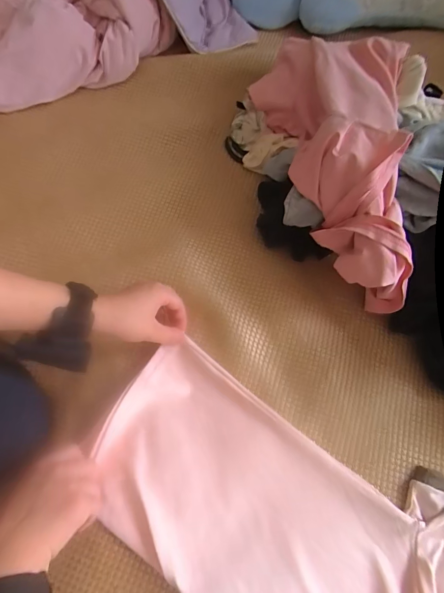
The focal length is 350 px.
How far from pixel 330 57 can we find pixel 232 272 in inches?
12.45

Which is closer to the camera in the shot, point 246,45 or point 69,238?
point 69,238

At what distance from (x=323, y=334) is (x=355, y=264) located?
4.23 inches

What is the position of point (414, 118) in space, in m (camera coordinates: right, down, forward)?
(0.245, -0.226, 0.449)

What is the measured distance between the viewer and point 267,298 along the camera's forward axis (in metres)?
0.47

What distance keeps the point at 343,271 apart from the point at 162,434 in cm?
27.8

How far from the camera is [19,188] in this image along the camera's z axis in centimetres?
53.8

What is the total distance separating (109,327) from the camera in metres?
0.35

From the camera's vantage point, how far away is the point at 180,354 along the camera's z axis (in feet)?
1.39

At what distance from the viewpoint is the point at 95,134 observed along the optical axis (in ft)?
1.92

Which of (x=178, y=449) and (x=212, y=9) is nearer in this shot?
(x=178, y=449)

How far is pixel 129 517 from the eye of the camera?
0.36 meters

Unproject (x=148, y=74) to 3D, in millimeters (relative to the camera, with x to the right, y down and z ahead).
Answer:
(-133, -401, 639)

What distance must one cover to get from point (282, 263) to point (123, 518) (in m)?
0.36

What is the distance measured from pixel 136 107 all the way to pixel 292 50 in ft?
0.88

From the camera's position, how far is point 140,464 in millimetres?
383

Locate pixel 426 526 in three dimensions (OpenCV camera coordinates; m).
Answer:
(0.211, 0.238, 0.366)

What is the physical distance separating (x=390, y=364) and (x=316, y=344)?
9.6 centimetres

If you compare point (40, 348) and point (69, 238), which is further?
point (69, 238)

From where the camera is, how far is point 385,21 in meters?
0.70

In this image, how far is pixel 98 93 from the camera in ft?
2.01

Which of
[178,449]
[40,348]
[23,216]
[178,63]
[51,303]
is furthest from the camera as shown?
[178,63]

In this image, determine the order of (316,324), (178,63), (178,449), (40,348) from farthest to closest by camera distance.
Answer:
1. (178,63)
2. (316,324)
3. (178,449)
4. (40,348)
